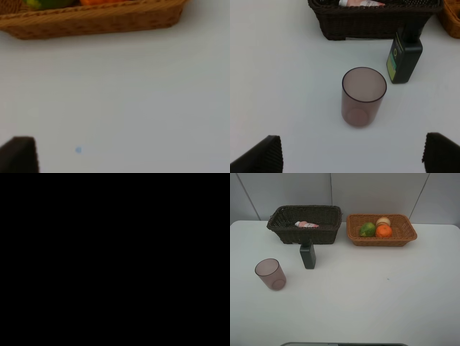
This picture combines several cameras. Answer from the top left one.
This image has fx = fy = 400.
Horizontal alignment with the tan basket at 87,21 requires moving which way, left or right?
left

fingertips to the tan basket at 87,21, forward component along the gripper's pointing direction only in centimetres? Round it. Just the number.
39

